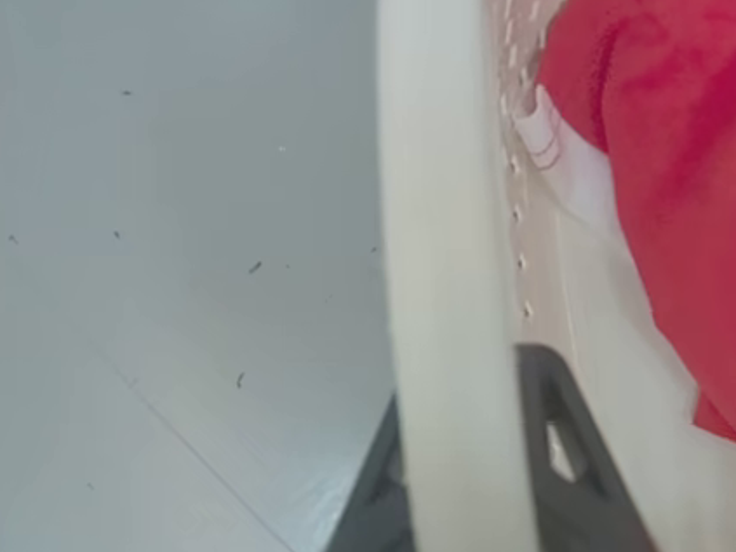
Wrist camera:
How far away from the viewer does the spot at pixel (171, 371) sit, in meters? 0.244 meters.
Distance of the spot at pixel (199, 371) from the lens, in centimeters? 24.3 centimeters.
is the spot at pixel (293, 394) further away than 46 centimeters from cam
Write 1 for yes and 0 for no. 0
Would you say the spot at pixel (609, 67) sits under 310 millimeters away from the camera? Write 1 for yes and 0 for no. 1
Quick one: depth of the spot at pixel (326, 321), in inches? 9.3 inches.
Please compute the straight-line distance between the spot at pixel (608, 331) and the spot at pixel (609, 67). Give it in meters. 0.062 meters.
